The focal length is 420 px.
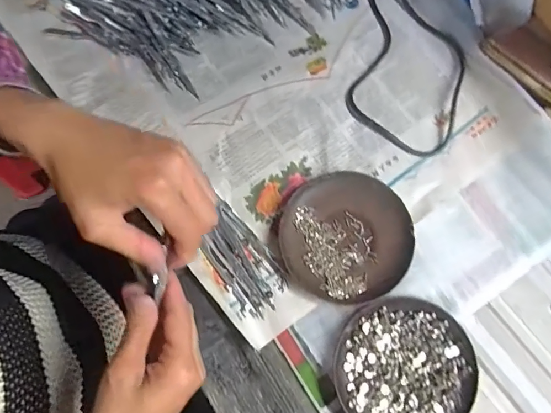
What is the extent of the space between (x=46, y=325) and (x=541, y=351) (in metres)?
0.434

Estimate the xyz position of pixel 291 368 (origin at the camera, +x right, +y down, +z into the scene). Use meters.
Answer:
(0.014, 0.139, 0.366)

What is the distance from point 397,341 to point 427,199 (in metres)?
0.133

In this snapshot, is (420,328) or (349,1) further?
(349,1)

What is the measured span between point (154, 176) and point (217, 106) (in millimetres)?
184

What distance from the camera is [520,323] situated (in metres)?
0.373

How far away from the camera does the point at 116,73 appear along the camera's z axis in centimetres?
42.7

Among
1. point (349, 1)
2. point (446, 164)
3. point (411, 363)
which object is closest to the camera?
point (411, 363)

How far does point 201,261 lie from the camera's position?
0.373 metres

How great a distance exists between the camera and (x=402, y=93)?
42.1 centimetres

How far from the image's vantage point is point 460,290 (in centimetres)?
37.1

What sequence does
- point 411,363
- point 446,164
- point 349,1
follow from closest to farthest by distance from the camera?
point 411,363 → point 446,164 → point 349,1

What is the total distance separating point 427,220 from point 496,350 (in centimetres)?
12.8

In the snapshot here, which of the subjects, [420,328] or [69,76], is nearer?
[420,328]

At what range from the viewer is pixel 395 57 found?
431mm

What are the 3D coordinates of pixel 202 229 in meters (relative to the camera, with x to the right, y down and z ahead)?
(-0.050, 0.016, 0.293)

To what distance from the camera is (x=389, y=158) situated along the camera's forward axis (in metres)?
0.409

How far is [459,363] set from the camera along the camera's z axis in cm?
35.3

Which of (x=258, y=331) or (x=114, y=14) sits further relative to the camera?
(x=114, y=14)

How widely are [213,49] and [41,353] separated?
319 mm

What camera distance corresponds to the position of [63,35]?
433mm

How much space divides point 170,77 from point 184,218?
0.650ft

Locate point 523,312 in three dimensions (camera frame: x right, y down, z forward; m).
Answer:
(0.222, 0.095, 0.375)
